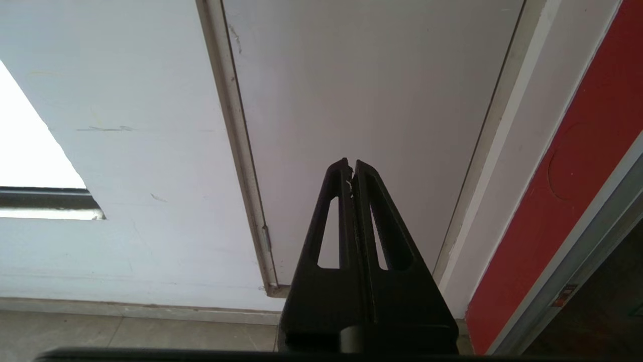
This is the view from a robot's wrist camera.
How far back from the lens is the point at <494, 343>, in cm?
82.6

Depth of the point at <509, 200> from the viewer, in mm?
734

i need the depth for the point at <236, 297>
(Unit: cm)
110.8

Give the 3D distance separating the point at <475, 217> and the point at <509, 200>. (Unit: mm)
83

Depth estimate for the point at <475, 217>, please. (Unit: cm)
77.8

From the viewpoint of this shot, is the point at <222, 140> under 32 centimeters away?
Nope

